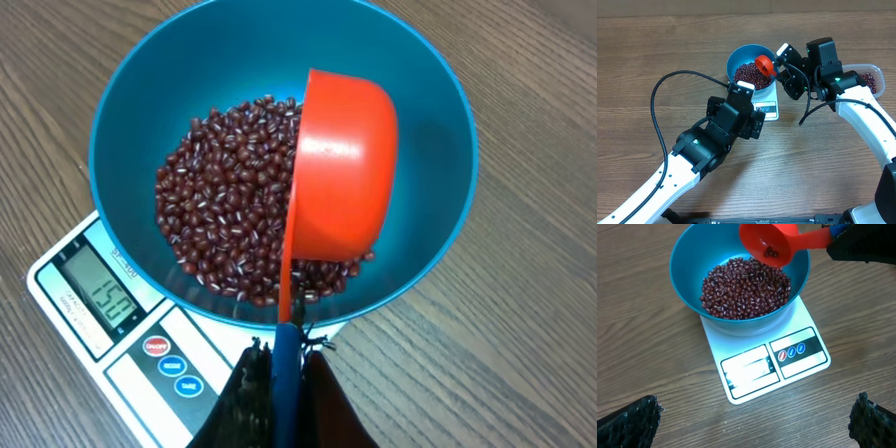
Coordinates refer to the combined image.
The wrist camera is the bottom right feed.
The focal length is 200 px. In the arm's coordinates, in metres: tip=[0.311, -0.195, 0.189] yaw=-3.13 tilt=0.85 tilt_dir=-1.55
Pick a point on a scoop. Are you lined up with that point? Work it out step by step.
Scoop: pixel (767, 242)
Where the gripper would land if lowered vertically: (759, 415)
Gap right in the image: about 0.008 m
Gap up in the image: about 0.175 m
Image right, in the arm's axes = (cos(yaw), sin(yaw)) = (cos(-3.13), sin(-3.13)) = (-1.000, -0.012)
Image up, in the arm's axes = (-sin(yaw), cos(yaw)) = (0.012, -1.000)
Move = gap right * image right + gap up * image up = 0.008 * (-1.000, -0.012) + 0.175 * (0.012, -1.000) = (-0.006, -0.175) m
Target = tip + move = (0.311, -0.195) + (-0.006, -0.175) = (0.305, -0.370) m
Distance to move = sqrt((-0.006)^2 + (-0.175)^2) = 0.175 m
Lined up (within 0.02 m)? 0.175 >= 0.02, so no
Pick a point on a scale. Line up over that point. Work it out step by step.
Scale: pixel (770, 370)
Where the gripper would land if lowered vertically: (759, 415)
Gap right in the image: about 0.015 m
Gap up in the image: about 0.059 m
Image right, in the arm's axes = (cos(yaw), sin(yaw)) = (cos(-3.13), sin(-3.13)) = (-1.000, -0.012)
Image up, in the arm's axes = (-sin(yaw), cos(yaw)) = (0.012, -1.000)
Move = gap right * image right + gap up * image up = 0.015 * (-1.000, -0.012) + 0.059 * (0.012, -1.000) = (-0.014, -0.059) m
Target = tip + move = (0.311, -0.195) + (-0.014, -0.059) = (0.297, -0.254) m
Distance to move = sqrt((-0.014)^2 + (-0.059)^2) = 0.061 m
Lined up already (within 0.02 m)? 0.061 >= 0.02, so no
